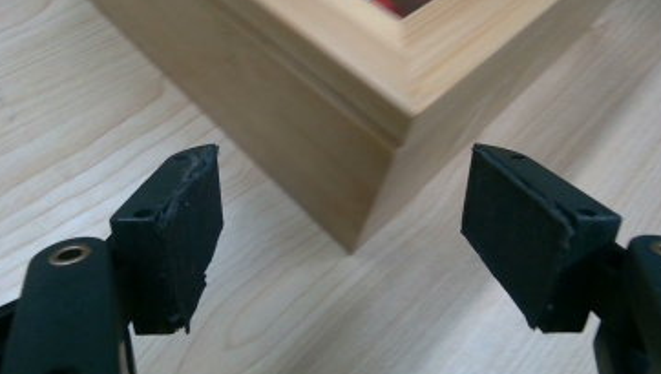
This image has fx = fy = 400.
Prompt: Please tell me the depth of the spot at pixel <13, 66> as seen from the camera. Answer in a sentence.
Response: The distance between the lens and the spot at pixel <13, 66> is 7.6 in.

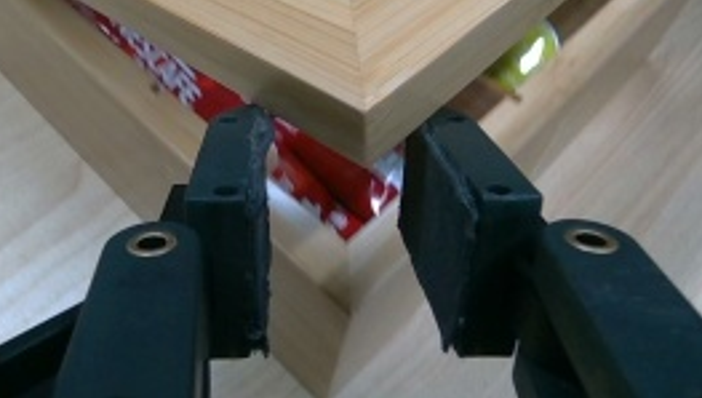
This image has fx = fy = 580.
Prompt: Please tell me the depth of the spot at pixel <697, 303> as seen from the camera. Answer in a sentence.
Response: The distance between the lens and the spot at pixel <697, 303> is 8.7 in.

